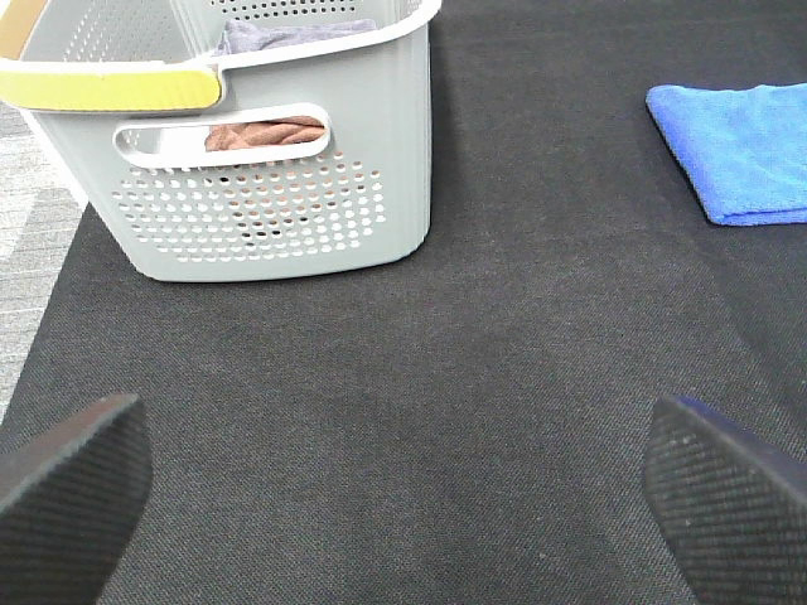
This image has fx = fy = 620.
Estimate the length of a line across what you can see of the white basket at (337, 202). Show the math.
Actual size ≈ 20.6 cm
Edges: (49, 140), (430, 140)
Size in the image = 430 - 49 = 381 px
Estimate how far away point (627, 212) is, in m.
0.449
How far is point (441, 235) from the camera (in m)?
0.448
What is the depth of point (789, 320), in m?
0.382
